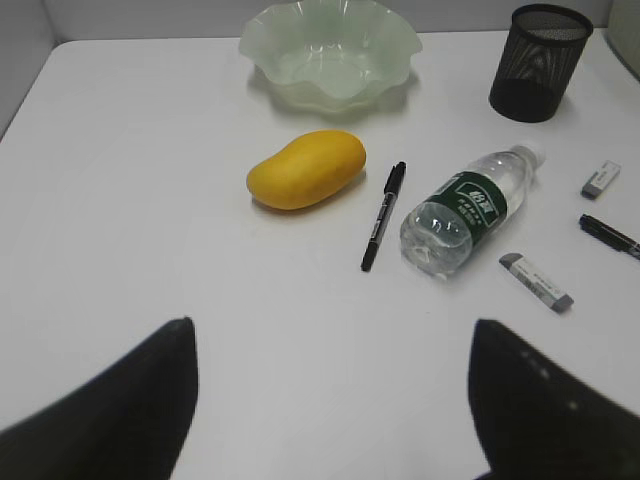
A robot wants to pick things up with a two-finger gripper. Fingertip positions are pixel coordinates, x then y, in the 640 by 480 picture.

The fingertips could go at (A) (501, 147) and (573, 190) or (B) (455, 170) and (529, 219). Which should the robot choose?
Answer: B

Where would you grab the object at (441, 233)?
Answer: [[436, 184], [516, 231]]

